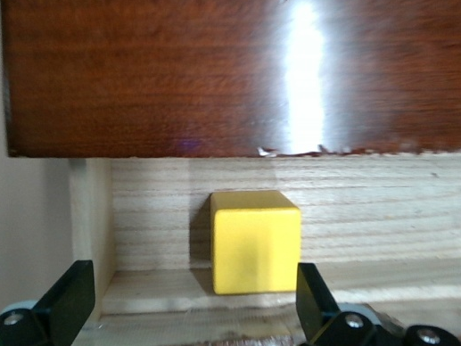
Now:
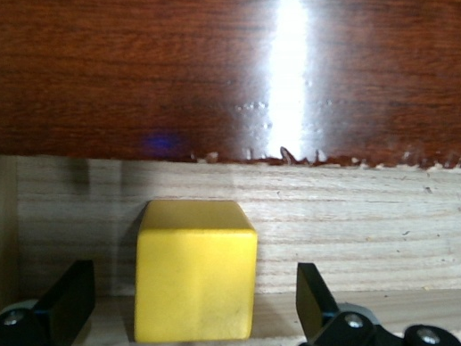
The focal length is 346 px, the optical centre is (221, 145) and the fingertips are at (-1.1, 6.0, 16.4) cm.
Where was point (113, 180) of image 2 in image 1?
[183, 178]
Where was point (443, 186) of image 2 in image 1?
[447, 172]
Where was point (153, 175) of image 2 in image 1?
[214, 172]
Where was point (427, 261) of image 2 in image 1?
[438, 234]
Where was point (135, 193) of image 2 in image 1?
[200, 188]
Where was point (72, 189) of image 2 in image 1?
[153, 186]
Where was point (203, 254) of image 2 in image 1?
[261, 228]
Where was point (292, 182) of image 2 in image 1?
[323, 173]
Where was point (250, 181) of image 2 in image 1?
[289, 174]
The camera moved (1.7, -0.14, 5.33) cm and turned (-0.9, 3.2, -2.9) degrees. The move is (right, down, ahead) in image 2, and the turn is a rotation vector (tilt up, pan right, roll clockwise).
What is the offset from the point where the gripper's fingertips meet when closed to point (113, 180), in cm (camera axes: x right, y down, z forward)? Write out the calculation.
Same point in image 1: (183, 178)
Lens distortion: small
With the camera's turn undone = (183, 178) rotated by (0.9, -3.2, 2.9) degrees = (162, 170)
Shift in x = 162 − 113 = 49 px
Pixels from centre = 162 − 221 = -59 px
Depth = (focal length × move right − pixels from centre × move ahead) ÷ shift = (346 × 1.7 − (-59) × 5.33) ÷ 49 = (588.2 − (-314.47)) ÷ 49 = 902.67 ÷ 49 = 18.4 cm
Right of the camera = (x − centre x) × depth ÷ focal length = (113 − 221) × 18.4 ÷ 346 = -5.7 cm
Down from the camera = (y − centre y) × depth ÷ focal length = (180 − 145) × 18.4 ÷ 346 = 1.9 cm
Offset = (right, down, depth) − fingertips = (-5.7, 1.9, 18.4) − (-1.1, 6.0, 16.4) = (-4.6, -4.1, 2.0) cm
Would the fingertips close on that exact spot? no
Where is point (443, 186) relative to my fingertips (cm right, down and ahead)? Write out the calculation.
Same point in image 1: (447, 172)
Lens distortion: small
With the camera's turn undone = (447, 172) rotated by (0.9, -3.2, 2.9) degrees = (419, 176)
Shift in x = 419 − 443 = -24 px
Pixels from centre = 419 − 221 = 198 px
Depth = (focal length × move right − pixels from centre × move ahead) ÷ shift = (346 × 1.7 − 198 × 5.33) ÷ (-24) = (588.2 − 1055.34) ÷ (-24) = -467.14 ÷ (-24) = 19.5 cm
Right of the camera ≈ 12.7 cm
Down from the camera ≈ 2.4 cm
Offset = (right, down, depth) − fingertips = (12.7, 2.4, 19.5) − (-1.1, 6.0, 16.4) = (13.8, -3.6, 3.1) cm
Would the fingertips close on that exact spot? no
